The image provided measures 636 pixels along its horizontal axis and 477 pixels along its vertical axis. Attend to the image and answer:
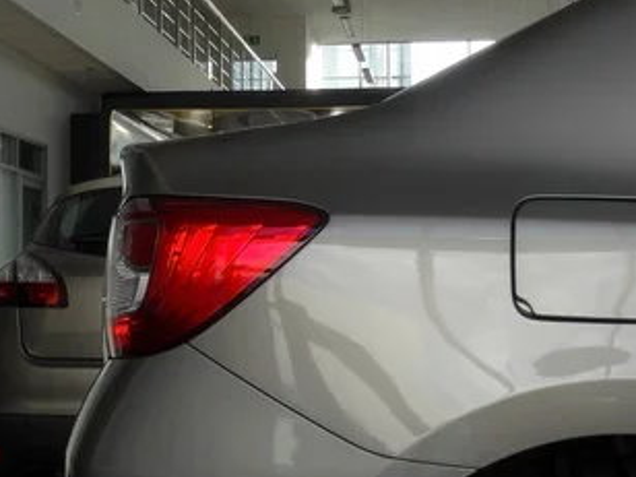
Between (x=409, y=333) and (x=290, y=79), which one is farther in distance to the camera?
(x=290, y=79)

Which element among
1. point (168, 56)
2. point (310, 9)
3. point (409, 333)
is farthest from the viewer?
point (310, 9)

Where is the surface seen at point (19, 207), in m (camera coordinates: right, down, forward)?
(-3.32, -0.35, 13.63)

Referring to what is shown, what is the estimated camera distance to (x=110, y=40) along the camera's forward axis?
14131 millimetres

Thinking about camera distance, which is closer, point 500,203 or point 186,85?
point 500,203

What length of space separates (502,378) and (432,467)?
14 centimetres

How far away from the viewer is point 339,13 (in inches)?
843

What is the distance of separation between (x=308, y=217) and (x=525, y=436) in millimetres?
401

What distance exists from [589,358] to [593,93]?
0.38 m

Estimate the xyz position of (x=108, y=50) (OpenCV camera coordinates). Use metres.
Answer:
(-2.42, -2.17, 14.01)

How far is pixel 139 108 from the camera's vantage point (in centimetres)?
1540

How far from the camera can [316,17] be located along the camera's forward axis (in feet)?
80.8

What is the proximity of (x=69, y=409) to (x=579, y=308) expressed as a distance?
310cm

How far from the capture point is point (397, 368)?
155 cm

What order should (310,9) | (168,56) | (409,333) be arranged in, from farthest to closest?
(310,9) > (168,56) > (409,333)

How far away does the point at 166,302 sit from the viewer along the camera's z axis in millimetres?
1613

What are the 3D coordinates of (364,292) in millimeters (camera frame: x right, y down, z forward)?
(60, 69, 1570)

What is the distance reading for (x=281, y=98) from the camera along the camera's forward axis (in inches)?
629

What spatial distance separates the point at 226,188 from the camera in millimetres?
1658

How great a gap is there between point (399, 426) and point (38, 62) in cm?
1310

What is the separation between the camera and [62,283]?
445 centimetres

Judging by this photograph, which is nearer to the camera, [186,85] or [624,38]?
[624,38]

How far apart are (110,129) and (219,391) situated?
14.0 m
